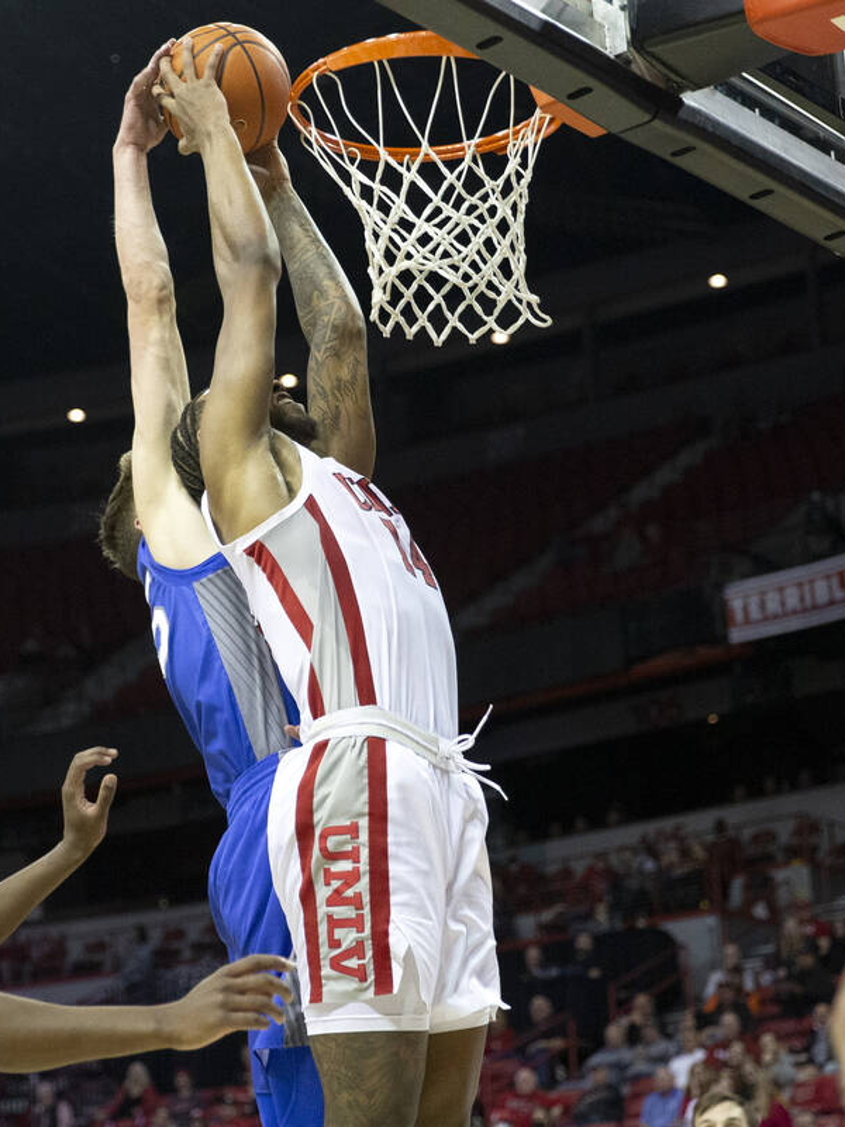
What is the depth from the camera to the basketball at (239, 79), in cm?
388.7
